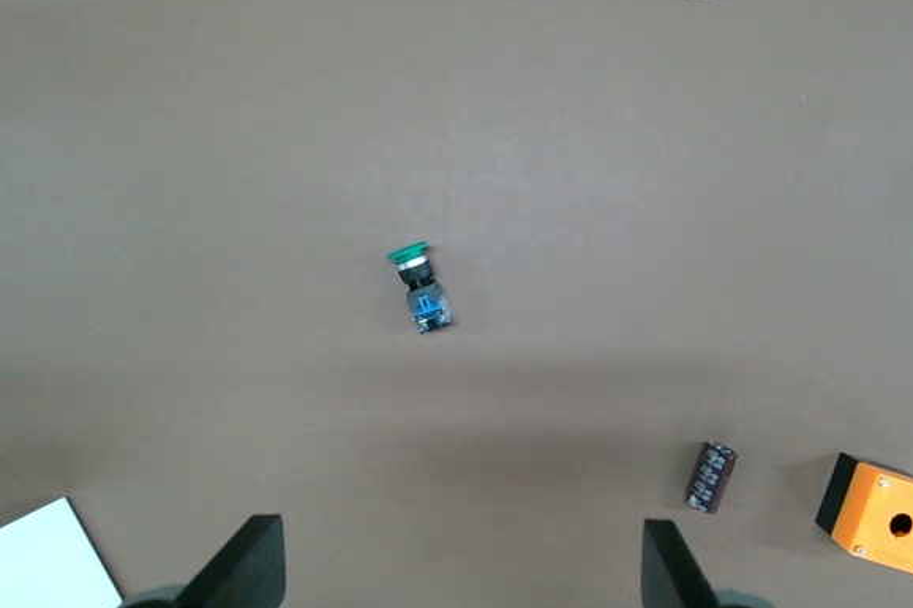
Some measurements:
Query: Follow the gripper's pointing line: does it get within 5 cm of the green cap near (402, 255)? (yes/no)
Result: No.
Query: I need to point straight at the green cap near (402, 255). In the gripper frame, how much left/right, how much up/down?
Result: Left 8.2 cm, then up 6.6 cm.
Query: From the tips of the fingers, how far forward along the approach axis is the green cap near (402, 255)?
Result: 39.8 cm.
